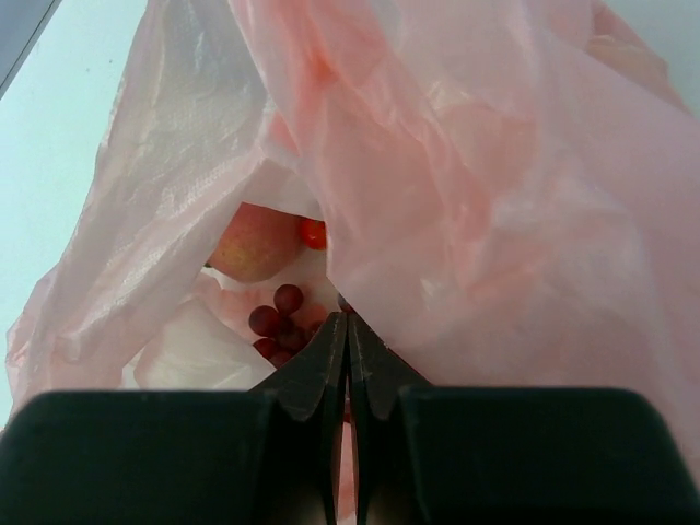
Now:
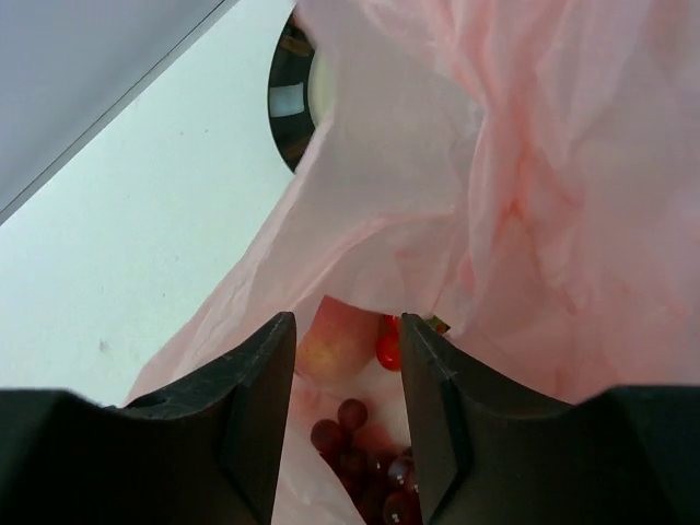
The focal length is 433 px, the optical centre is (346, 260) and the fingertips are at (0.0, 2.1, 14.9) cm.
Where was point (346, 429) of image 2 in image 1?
[283, 312]
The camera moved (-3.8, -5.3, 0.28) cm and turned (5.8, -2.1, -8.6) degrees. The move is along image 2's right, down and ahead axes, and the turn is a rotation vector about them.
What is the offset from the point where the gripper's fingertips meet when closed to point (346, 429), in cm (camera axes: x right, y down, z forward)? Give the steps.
Match in image 1: (283, 312)
Lens distortion: small
Without the rotation = (283, 312) rotated by (-5.8, 2.1, 8.6) degrees = (288, 348)
Disparity in y = 348 - 429 = -81 px
Pixels from centre = 348 - 260 = 88 px
Depth = (focal length * move down - pixels from centre * move ahead) / disparity = (433 * (-5.3) - 88 * 0.28) / (-81) = (-2294.9 - 24.64) / (-81) = -2319.54 / (-81) = 28.6 cm
Right of the camera = (x - centre x) * depth / focal length = (346 - 346) * 28.6 / 433 = 0.0 cm
Down from the camera = (y - centre y) * depth / focal length = (429 - 260) * 28.6 / 433 = 11.2 cm
Offset = (right, down, depth) - fingertips = (0.0, 11.2, 28.6) - (0.0, 2.1, 14.9) = (0.0, 9.1, 13.7) cm
Between the fingers? no
